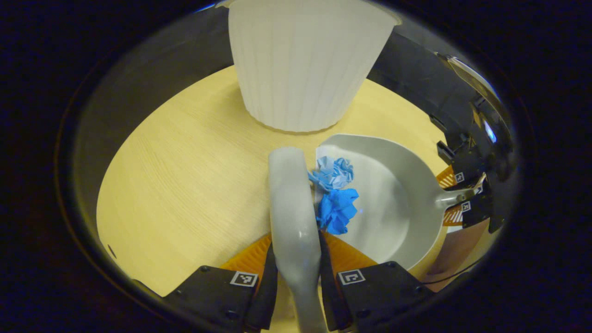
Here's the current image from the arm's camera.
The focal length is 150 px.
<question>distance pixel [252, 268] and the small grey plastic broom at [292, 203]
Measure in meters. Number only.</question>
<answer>0.066</answer>
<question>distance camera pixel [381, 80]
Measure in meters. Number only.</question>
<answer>0.544</answer>
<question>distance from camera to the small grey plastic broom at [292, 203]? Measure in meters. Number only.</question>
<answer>0.117</answer>
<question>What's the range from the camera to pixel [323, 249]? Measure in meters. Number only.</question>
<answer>0.104</answer>
